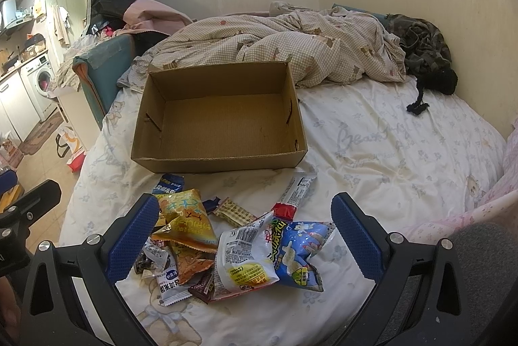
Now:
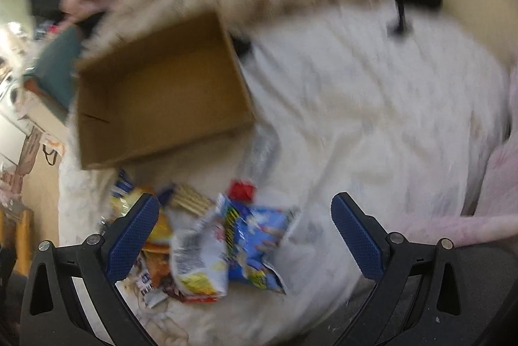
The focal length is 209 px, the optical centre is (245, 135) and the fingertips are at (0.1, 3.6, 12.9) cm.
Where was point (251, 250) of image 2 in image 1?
[299, 249]
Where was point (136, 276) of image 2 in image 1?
[161, 271]
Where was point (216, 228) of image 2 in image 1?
[266, 231]
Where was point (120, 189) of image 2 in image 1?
[165, 188]
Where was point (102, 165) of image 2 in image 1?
[154, 161]
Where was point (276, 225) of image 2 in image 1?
[320, 232]
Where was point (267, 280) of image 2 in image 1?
[309, 276]
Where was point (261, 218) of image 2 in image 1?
[307, 226]
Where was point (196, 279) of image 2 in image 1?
[248, 267]
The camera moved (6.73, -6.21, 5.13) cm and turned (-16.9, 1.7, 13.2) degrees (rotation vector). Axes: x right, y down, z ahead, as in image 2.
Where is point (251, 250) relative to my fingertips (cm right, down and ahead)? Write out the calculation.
Match in image 1: (299, 249)
Lens distortion: significant, but it mostly cancels in the depth
With the camera's turn undone = (299, 249) rotated by (16.9, -1.7, -13.2) degrees = (303, 166)
Shift in y = 166 − 250 = -84 px
Pixels from centre = 166 − 135 = 31 px
Depth = (focal length × move down − pixels from centre × move ahead) ÷ shift = (209 × (-6.21) − 31 × 5.13) ÷ (-84) = (-1297.89 − 159.03) ÷ (-84) = -1456.92 ÷ (-84) = 17.3 cm
Right of the camera ≈ 0.6 cm
Down from the camera ≈ 10.7 cm
From the fingertips = (right, down, depth) − fingertips = (0.6, 10.7, 17.3) − (0.1, 3.6, 12.9) = (0.5, 7.1, 4.4) cm
Would closing now pinch that exact spot? no
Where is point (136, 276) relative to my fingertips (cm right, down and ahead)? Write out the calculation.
Match in image 1: (161, 271)
Lens distortion: too large to triangulate
Depth ≈ 21.4 cm
Right of the camera ≈ -15.4 cm
Down from the camera ≈ 19.9 cm
From the fingertips = (right, down, depth) − fingertips = (-15.4, 19.9, 21.4) − (0.1, 3.6, 12.9) = (-15.5, 16.3, 8.5) cm
Would closing now pinch that exact spot? no
